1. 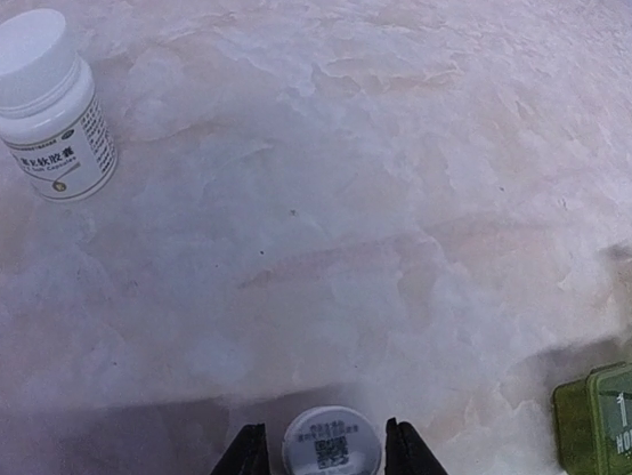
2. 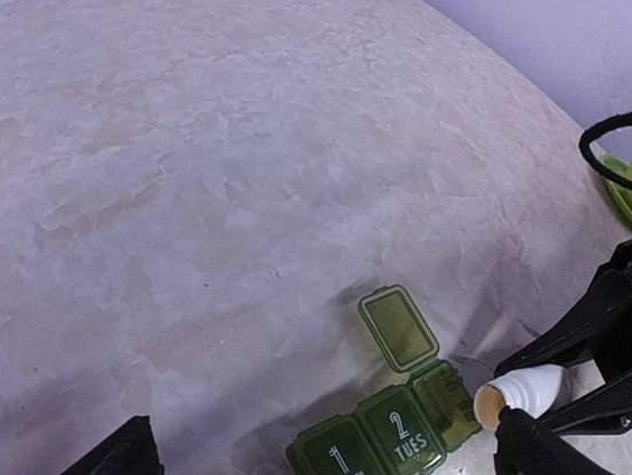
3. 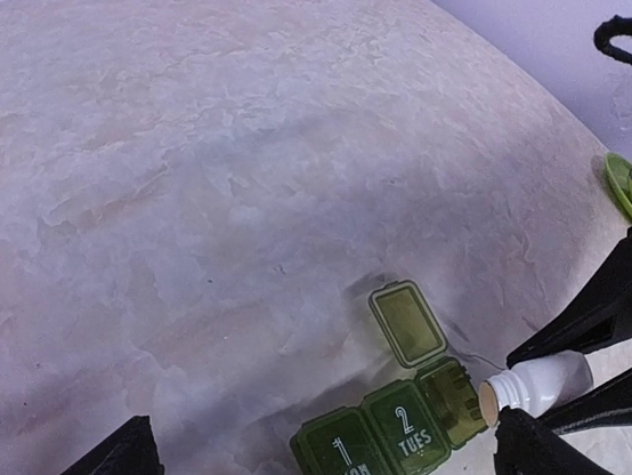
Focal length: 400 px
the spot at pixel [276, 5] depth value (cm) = 39.1
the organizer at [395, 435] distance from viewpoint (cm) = 14.4
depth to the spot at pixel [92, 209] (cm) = 18.9
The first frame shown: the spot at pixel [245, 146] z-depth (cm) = 14.3
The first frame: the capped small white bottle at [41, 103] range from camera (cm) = 8.4
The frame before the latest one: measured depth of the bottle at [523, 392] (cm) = 14.9
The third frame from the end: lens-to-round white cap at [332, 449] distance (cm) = 9.3
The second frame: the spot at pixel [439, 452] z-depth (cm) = 14.7
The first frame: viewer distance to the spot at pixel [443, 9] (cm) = 22.1
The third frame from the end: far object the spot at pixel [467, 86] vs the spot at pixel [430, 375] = spot at pixel [467, 86]
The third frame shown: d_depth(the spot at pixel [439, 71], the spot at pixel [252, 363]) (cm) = 23.9
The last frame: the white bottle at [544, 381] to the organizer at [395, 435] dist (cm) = 6.5
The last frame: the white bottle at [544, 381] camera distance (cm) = 13.8
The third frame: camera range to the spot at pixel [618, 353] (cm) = 24.5
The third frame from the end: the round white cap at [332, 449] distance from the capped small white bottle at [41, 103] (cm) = 11.6
